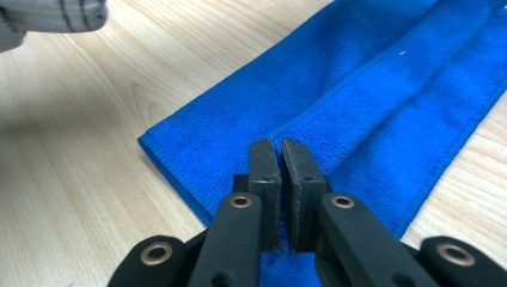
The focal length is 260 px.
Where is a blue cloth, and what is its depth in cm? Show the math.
Position in the image: (379, 85)
Edge pixels: (168, 118), (482, 118)
Size in pixels = 482 - 168 = 314 px
Actual size ≈ 20.1 cm
Depth = focal length × actual size / size in pixels = 260 × 20.1 / 314 = 16.6 cm
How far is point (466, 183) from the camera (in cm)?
14.4
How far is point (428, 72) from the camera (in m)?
0.180
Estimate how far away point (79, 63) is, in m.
0.221
